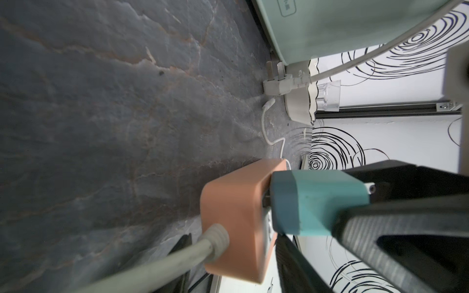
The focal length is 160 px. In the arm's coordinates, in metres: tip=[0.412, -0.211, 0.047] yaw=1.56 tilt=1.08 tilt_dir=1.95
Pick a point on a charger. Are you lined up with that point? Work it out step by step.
Charger: at (317, 200)
Going straight down, the gripper lands at: (232, 241)
Offset right in the image ≈ 0.011 m
Offset up in the image ≈ 0.029 m
Image right, in the arm's axes = (cos(yaw), sin(yaw)) = (cos(1.56), sin(1.56)) = (0.011, 1.000)
Image up, in the arm's axes = (-sin(yaw), cos(yaw)) = (-1.000, 0.011)
Move = offset right × image right + offset up × image up = 0.011 × (0.011, 1.000) + 0.029 × (-1.000, 0.011) = (-0.029, 0.011) m
New position = tip + move = (0.412, -0.211) + (-0.029, 0.011) = (0.383, -0.200) m
Length of the move = √((-0.029)² + 0.011²) = 0.031 m
Lined up (within 0.02 m)? 0.031 ≥ 0.02, so no
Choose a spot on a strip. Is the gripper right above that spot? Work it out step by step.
Strip: at (233, 215)
Going straight down, the gripper lands at: (232, 241)
Offset right in the image ≈ -0.006 m
Offset up in the image ≈ 0.020 m
Image right, in the arm's axes = (cos(yaw), sin(yaw)) = (cos(1.56), sin(1.56)) = (0.011, 1.000)
Image up, in the arm's axes = (-sin(yaw), cos(yaw)) = (-1.000, 0.011)
Move = offset right × image right + offset up × image up = -0.006 × (0.011, 1.000) + 0.020 × (-1.000, 0.011) = (-0.020, -0.006) m
New position = tip + move = (0.412, -0.211) + (-0.020, -0.006) = (0.392, -0.217) m
Length of the move = √((-0.020)² + (-0.006)²) = 0.021 m
Lined up (within 0.02 m)? 0.021 ≥ 0.02, so no
